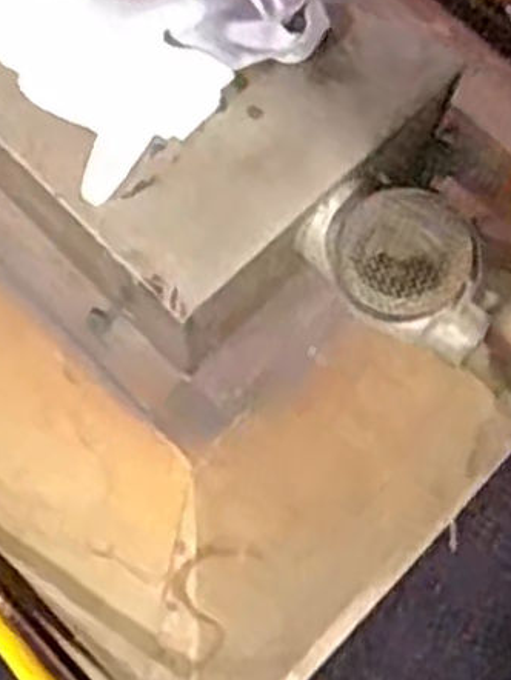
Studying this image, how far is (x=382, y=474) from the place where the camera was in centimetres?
44.7

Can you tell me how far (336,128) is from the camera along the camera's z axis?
38.2 cm

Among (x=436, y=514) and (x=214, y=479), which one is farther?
(x=436, y=514)

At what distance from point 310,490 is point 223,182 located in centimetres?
13.6

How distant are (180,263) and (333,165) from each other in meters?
0.068

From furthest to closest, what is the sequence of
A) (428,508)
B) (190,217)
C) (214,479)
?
1. (428,508)
2. (214,479)
3. (190,217)

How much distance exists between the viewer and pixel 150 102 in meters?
0.363

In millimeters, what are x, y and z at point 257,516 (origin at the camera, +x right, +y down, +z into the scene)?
(0, 68, 428)

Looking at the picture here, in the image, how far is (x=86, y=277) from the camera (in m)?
0.423

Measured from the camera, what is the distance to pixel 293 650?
0.444 m

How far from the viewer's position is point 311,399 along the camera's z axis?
428 mm

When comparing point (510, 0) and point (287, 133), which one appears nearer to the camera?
point (287, 133)

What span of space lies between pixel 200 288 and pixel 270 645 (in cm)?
16.0

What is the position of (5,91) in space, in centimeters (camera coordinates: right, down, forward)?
(-9.2, -9.1, 36.8)

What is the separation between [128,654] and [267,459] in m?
0.097

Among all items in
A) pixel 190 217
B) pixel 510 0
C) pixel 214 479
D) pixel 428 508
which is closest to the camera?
pixel 190 217

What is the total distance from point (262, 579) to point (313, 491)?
0.040 meters

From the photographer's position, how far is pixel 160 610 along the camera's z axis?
16.69 inches

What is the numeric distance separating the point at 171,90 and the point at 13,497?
193 millimetres

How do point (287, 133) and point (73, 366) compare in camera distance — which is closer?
point (287, 133)

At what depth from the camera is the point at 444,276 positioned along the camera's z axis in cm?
37.7

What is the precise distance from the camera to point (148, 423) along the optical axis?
1.377 feet

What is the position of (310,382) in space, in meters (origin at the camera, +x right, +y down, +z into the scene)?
(0.021, 0.016, 0.427)
